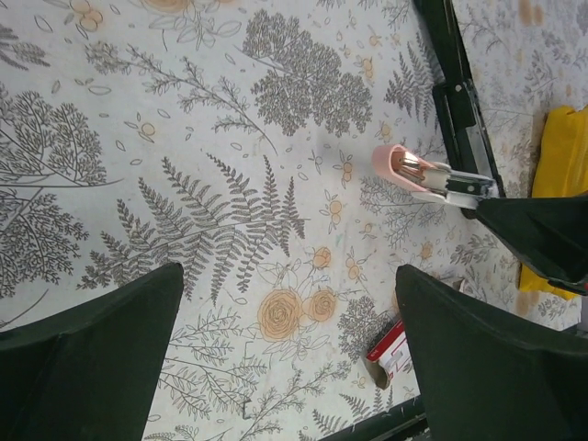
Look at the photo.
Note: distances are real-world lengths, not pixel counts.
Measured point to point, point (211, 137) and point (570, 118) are forty-nine centimetres apart.
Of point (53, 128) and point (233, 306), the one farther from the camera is point (233, 306).
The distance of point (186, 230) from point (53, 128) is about nine centimetres.
